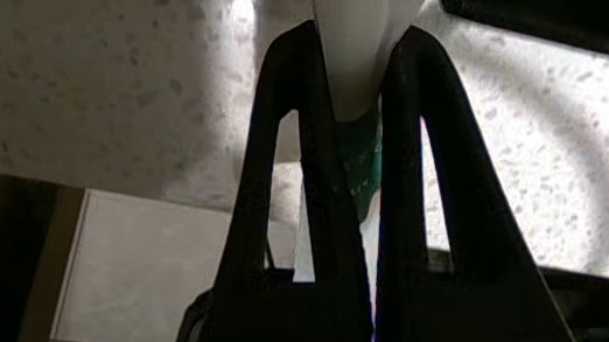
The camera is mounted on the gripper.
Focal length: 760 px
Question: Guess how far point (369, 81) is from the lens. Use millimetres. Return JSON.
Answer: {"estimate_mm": 118}

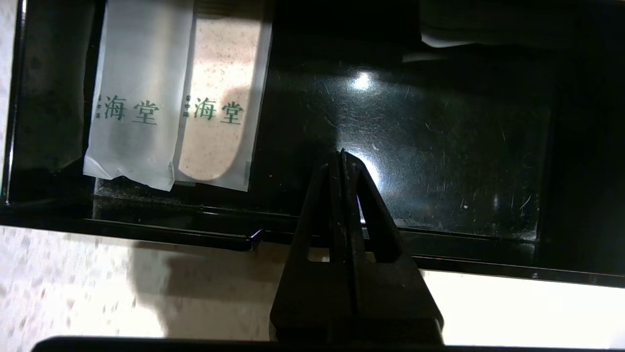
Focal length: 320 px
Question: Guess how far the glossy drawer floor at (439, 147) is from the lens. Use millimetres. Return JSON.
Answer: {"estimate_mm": 166}

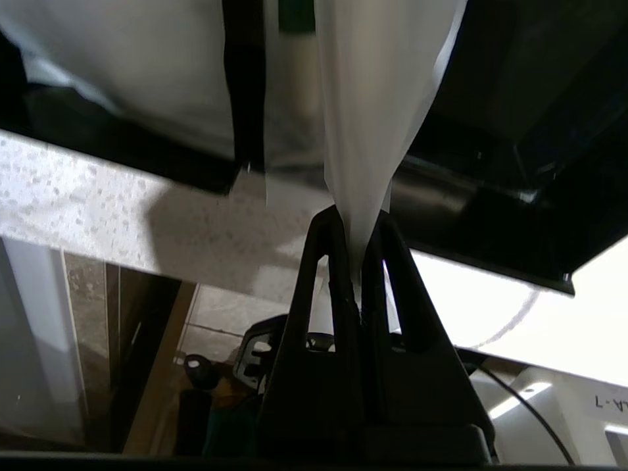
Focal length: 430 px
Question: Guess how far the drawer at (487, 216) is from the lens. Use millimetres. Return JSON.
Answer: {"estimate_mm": 159}

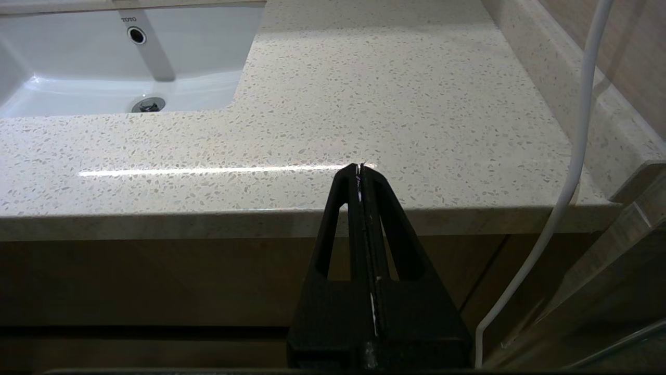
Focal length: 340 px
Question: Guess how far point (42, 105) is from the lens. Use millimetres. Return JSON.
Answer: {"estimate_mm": 518}

